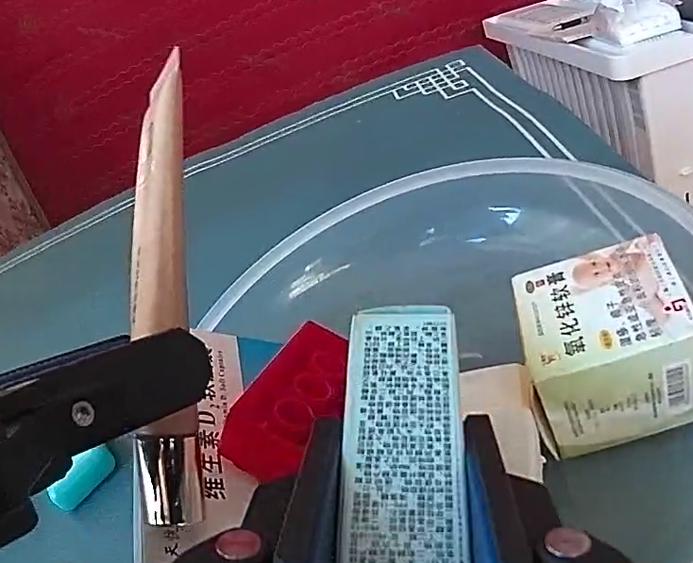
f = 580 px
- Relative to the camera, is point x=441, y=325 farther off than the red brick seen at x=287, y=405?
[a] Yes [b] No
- [b]
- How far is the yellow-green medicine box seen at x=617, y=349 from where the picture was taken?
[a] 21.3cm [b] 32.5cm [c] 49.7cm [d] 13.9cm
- [d]
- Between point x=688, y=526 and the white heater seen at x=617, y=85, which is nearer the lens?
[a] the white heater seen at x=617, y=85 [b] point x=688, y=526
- [b]
